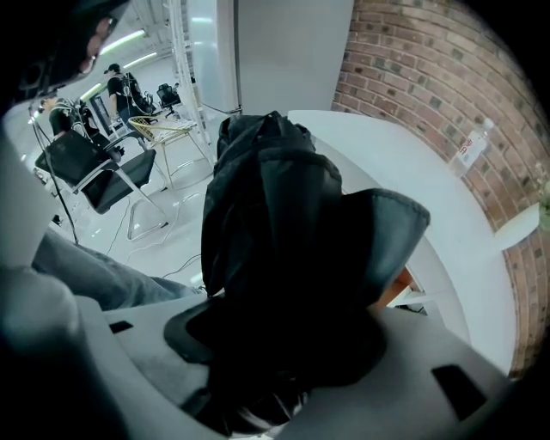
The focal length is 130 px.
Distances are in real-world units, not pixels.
The spot at (352, 170) is how far from the spot at (357, 165)? Roughly is fine. Tell me briefly.
Roughly 1 centimeter.
depth from camera for the spot at (357, 165)
Roughly is fine. Tell me briefly.
Approximately 11 centimeters.
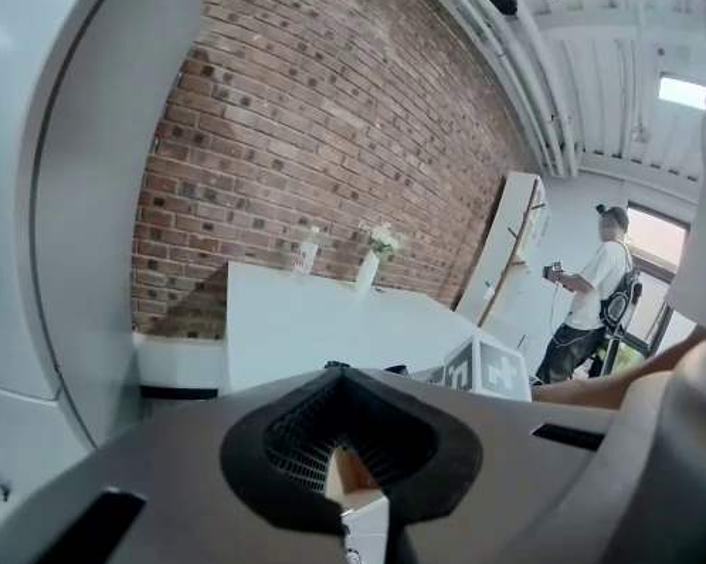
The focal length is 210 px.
The vase at (372, 265) is how far from the bottle at (309, 251)? Roughly is fine. Tell me briefly.
Roughly 29 centimeters.
depth from camera for the bottle at (309, 251)
Roughly is fine. Tell me briefly.
Approximately 76 centimeters.
